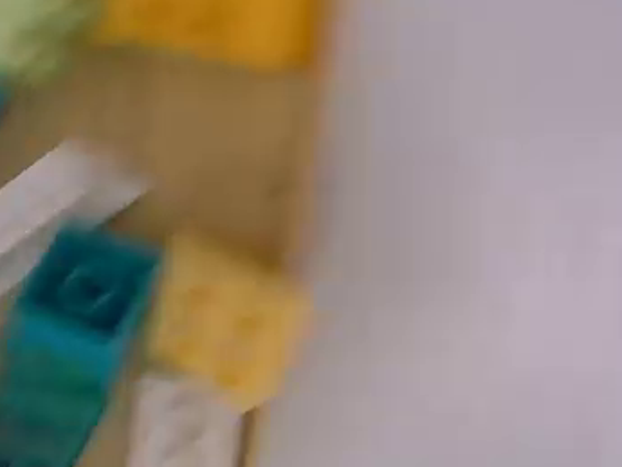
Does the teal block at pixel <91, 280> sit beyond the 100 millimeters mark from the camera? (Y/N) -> Y
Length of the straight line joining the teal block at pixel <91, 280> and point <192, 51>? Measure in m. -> 0.072 meters
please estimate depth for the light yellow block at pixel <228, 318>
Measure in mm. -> 193 millimeters
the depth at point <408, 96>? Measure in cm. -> 21.0 centimeters
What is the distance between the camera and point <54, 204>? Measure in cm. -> 18.0 centimeters
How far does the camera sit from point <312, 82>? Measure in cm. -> 20.9 centimeters
